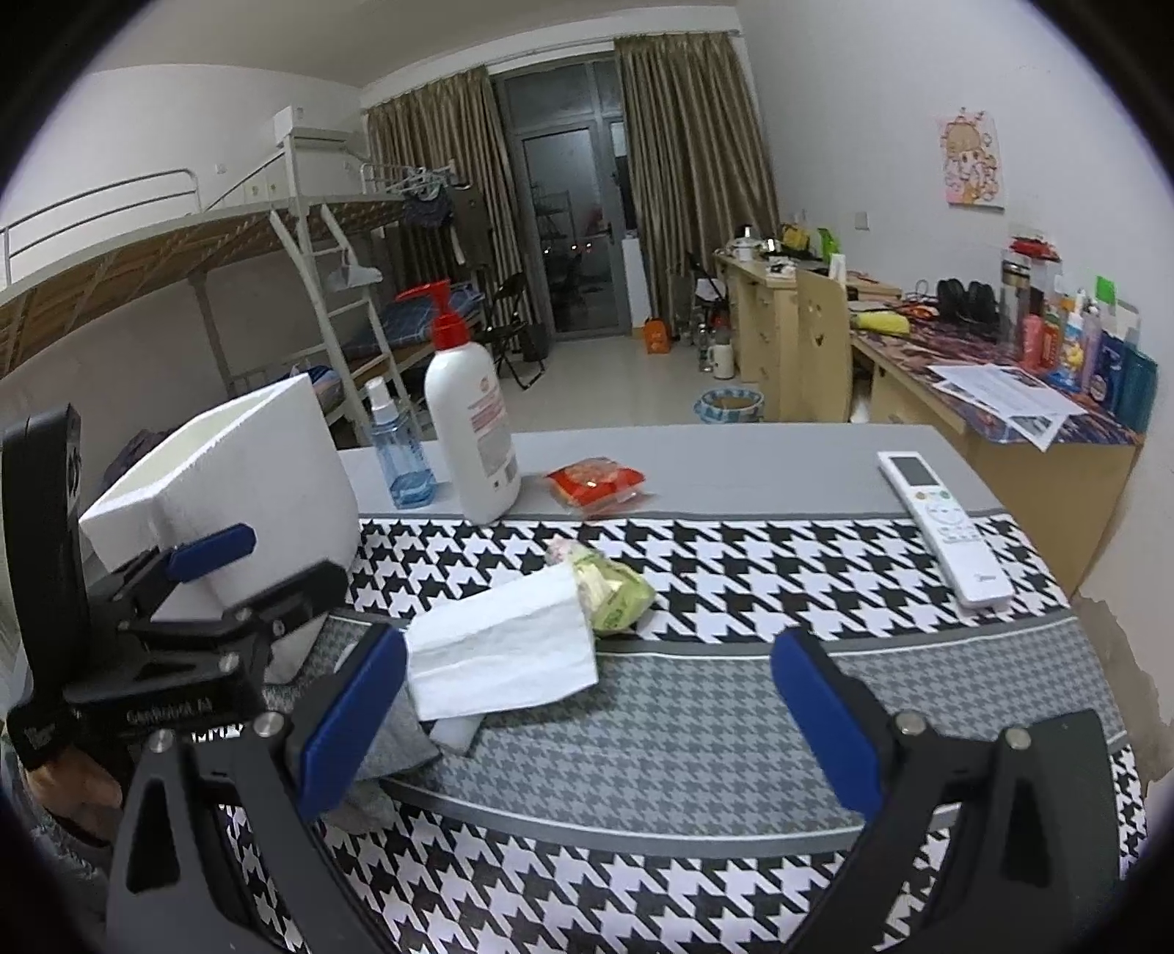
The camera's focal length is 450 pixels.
How wide must the gripper open to fit around the red snack packet, in centimetres? Roughly is fine.
Answer: ~7 centimeters
Tell me the distance from the viewpoint to the white remote. In centimetres, please. Roughly is fine.
Answer: ~25 centimeters
How far is the blue liquid bottle from where the picture was taken, in centimetres? Roughly is fine.
Answer: ~40 centimeters
How far is the red snack packet at (593,485) away from the white remote at (947,534), in centimetres? Roughly is fine.
Answer: ~28 centimeters
